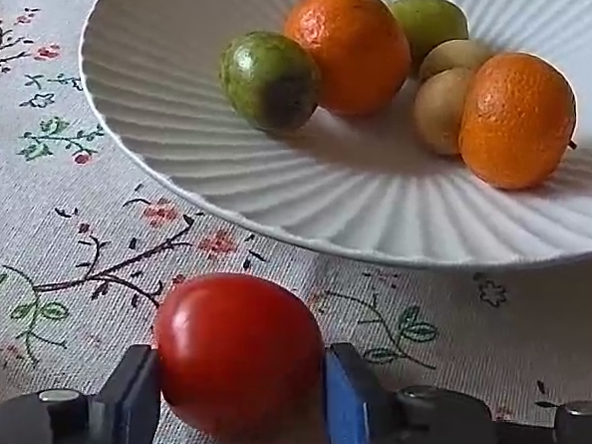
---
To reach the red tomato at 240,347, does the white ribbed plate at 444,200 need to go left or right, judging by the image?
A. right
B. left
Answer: B.
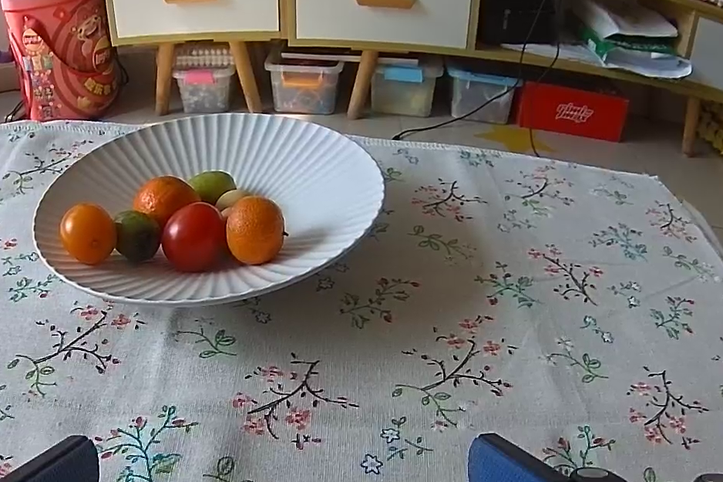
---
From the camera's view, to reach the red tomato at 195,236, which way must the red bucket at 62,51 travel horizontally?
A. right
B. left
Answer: A.
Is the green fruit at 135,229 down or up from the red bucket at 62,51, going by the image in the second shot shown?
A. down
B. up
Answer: A.
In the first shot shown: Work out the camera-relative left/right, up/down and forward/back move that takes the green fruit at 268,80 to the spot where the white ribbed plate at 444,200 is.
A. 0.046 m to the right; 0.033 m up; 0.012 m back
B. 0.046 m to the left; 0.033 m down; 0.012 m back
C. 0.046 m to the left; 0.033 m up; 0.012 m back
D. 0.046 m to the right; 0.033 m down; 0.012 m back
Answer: D.
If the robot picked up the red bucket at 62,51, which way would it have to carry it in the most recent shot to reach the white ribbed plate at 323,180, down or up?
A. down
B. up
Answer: A.
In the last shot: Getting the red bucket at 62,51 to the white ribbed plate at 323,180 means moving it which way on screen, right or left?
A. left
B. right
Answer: B.
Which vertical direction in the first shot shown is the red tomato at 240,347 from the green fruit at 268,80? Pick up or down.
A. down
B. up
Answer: A.
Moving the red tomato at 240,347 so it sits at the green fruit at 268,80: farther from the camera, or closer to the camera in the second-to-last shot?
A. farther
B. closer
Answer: A.
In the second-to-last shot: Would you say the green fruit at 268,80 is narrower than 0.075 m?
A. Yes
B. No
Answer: A.
